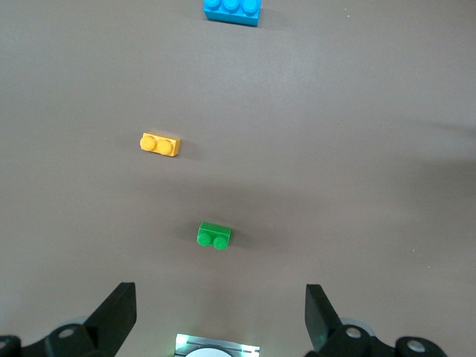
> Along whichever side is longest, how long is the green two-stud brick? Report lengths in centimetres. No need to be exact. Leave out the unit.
6
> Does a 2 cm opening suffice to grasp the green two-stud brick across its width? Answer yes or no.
No
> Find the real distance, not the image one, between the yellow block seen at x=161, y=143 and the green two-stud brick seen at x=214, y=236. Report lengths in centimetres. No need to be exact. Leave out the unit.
20
